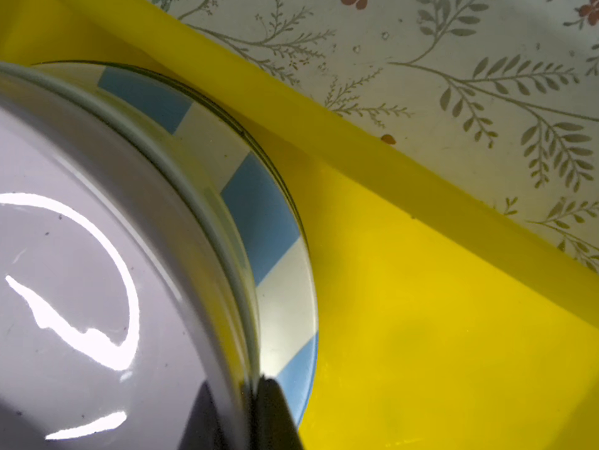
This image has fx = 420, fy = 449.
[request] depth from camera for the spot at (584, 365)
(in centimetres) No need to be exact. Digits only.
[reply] 24
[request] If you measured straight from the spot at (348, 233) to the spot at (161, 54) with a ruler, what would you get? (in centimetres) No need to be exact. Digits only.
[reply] 13
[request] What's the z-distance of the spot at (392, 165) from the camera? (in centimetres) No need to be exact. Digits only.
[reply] 12
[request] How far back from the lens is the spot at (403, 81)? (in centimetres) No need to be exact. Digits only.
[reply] 21
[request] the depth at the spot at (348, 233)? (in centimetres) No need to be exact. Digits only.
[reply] 22
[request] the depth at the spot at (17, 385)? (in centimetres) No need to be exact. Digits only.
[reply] 11
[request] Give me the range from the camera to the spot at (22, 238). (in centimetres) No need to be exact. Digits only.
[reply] 10
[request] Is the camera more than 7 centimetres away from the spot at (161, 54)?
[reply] yes
